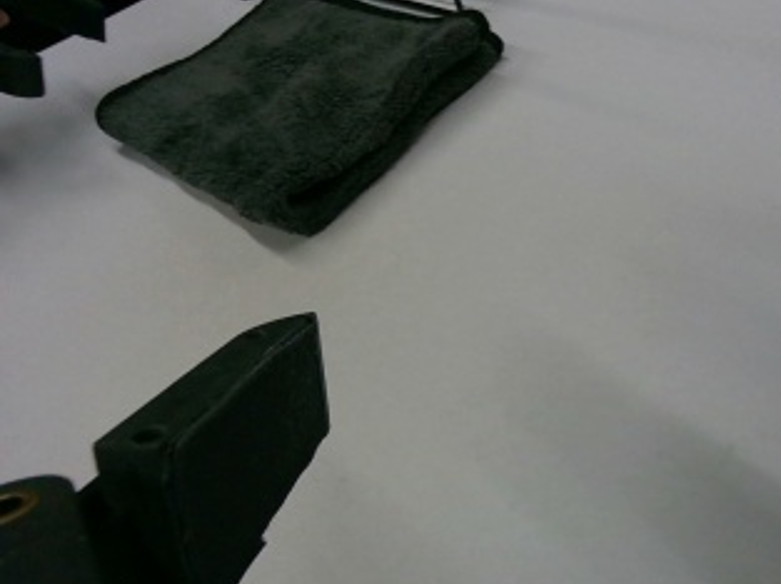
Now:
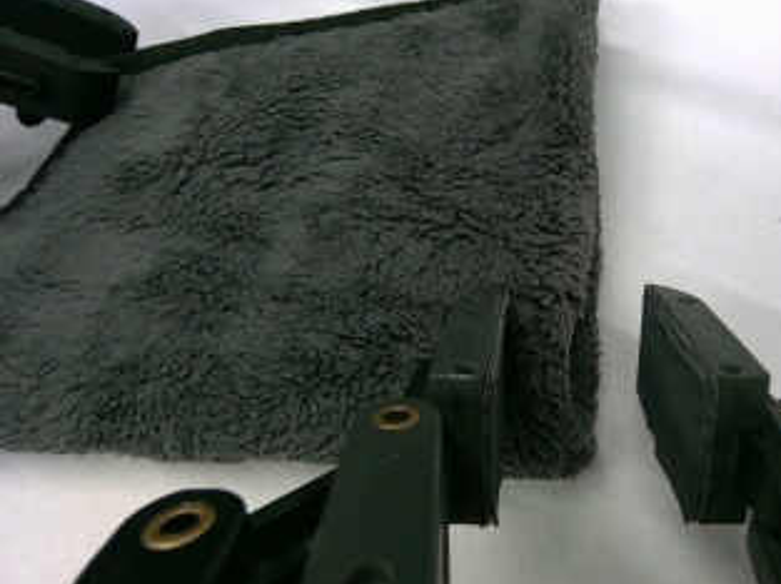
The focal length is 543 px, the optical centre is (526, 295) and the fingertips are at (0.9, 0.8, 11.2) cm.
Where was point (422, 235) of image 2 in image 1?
[333, 134]
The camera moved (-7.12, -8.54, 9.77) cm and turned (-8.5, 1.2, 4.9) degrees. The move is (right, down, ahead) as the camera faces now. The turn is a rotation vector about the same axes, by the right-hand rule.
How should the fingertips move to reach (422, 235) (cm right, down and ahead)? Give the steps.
Match in image 1: (333, 134)
Lens distortion: small
With the camera's turn undone = (333, 134) rotated by (8.5, -1.2, -4.9) degrees = (291, 59)
Parallax in y = 59 - 235 = -176 px
Pixels from centre = 59 - 295 = -236 px
Depth = (focal length * move down - pixels from centre * move ahead) / parallax = (543 * (-8.54) - (-236) * 9.77) / (-176) = (-4637.22 - (-2305.72)) / (-176) = -2331.5 / (-176) = 13.2 cm
Right of the camera = (x - centre x) * depth / focal length = (422 - 526) * 13.2 / 543 = -2.5 cm
Down from the camera = (y - centre y) * depth / focal length = (235 - 295) * 13.2 / 543 = -1.5 cm
From the fingertips = (right, down, depth) - fingertips = (-2.5, -1.5, 13.2) - (0.9, 0.8, 11.2) = (-3.4, -2.3, 2.0) cm
Between the fingers? no
